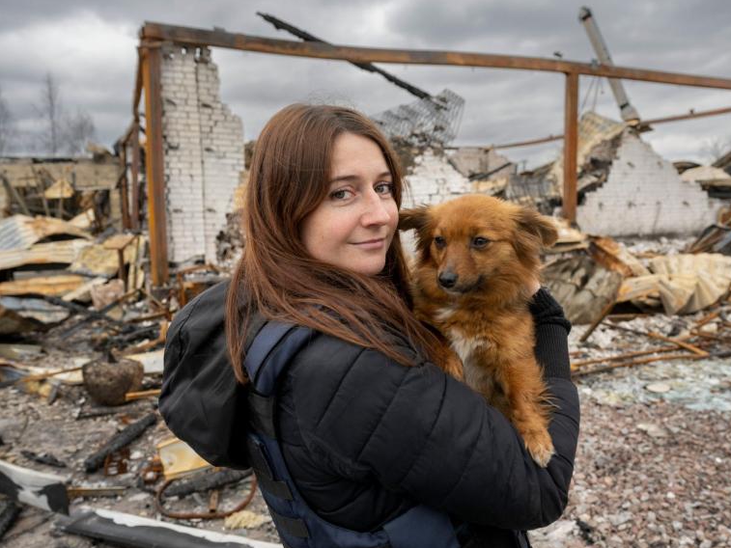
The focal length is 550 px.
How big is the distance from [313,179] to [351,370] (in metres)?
0.48

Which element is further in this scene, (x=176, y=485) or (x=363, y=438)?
(x=176, y=485)

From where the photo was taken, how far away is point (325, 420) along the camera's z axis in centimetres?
105

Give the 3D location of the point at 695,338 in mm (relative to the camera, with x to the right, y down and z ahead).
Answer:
(4285, 833, 6987)

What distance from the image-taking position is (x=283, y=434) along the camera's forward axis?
1169 millimetres

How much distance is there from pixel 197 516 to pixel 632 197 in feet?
41.8

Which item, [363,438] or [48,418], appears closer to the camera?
[363,438]

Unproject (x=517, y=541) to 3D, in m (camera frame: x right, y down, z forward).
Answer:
(0.36, 0.64, 1.30)

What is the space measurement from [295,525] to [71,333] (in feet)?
25.7

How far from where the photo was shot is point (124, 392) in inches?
213

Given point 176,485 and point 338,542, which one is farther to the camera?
point 176,485

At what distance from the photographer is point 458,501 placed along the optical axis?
1.08m

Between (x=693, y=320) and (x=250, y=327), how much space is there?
8.59 metres

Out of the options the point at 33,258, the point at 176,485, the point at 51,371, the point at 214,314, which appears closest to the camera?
the point at 214,314

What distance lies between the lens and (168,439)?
452 centimetres

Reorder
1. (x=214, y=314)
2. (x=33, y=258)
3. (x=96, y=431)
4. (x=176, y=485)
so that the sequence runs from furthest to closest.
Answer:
(x=33, y=258)
(x=96, y=431)
(x=176, y=485)
(x=214, y=314)

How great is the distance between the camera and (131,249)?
1121cm

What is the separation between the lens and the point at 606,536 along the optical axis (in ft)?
10.4

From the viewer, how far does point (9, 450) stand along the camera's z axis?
4.66 metres

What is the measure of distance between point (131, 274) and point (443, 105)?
272 inches

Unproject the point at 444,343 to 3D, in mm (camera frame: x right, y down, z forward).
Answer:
(266, 234, 1832)

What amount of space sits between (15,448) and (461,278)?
175 inches

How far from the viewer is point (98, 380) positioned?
5.32 metres
